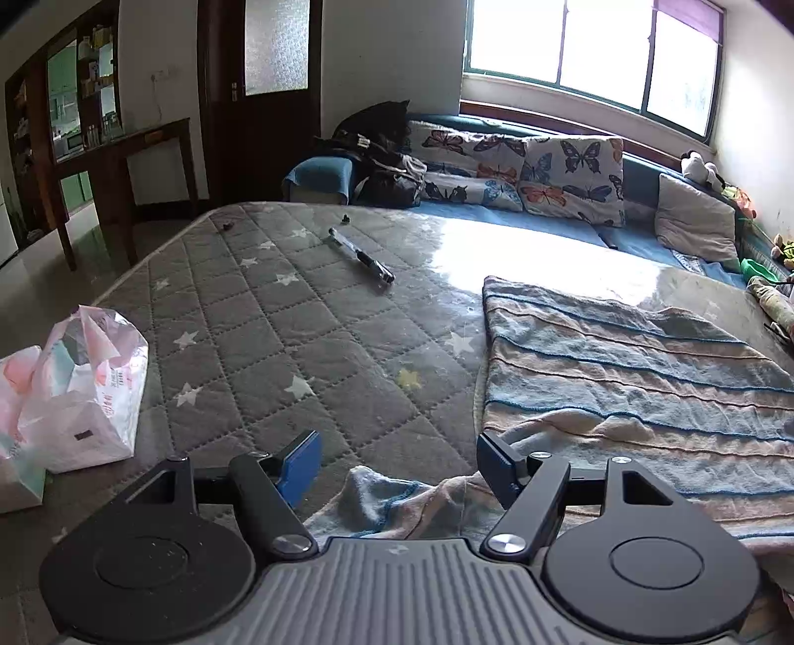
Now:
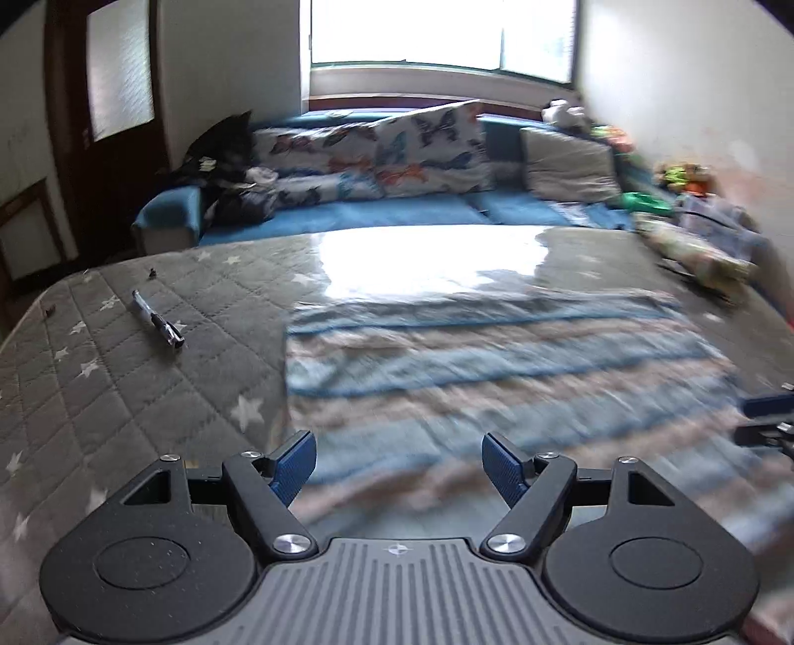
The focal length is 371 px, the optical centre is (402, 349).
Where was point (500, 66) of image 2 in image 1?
[644, 107]
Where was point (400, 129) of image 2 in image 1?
[547, 150]
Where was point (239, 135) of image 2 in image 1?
[395, 121]
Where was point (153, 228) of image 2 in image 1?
[303, 188]
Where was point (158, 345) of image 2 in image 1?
[364, 276]
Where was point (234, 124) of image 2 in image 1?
[391, 110]
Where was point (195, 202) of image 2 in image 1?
[348, 173]
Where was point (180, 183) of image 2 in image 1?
[335, 153]
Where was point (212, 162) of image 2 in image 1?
[367, 141]
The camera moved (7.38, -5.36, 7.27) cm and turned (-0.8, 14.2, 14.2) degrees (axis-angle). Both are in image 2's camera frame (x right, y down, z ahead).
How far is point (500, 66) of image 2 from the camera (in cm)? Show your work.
Same point in image 1: (644, 107)
Lens distortion: too large to triangulate
Depth by eye: about 209.2 cm
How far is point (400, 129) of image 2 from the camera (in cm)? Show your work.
Same point in image 1: (547, 150)
Lens distortion: too large to triangulate
Depth by eye: about 153.7 cm
